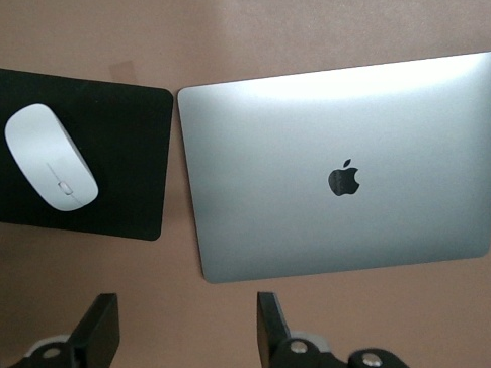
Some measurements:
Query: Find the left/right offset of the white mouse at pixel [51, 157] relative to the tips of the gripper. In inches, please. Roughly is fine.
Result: Around 6 inches to the left.
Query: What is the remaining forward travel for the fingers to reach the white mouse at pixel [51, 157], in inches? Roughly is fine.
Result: It's 8 inches.
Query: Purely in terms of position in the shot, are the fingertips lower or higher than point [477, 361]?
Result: In the shot, the fingertips appear higher than point [477, 361].
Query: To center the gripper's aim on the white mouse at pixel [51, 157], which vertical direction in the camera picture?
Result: Up.
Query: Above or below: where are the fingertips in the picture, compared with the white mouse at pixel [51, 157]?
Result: In the picture, the fingertips are below the white mouse at pixel [51, 157].
